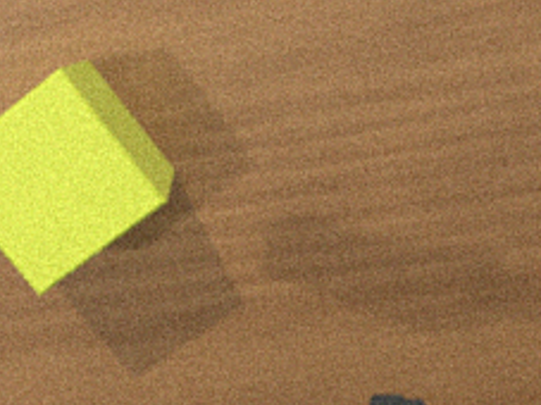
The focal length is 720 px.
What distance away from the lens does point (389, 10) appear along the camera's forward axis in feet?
0.816

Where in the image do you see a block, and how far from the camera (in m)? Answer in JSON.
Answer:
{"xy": [60, 175], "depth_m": 0.203}

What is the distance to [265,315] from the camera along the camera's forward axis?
0.893 feet

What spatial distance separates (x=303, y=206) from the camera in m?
0.263

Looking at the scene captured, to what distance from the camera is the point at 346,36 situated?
25.0cm
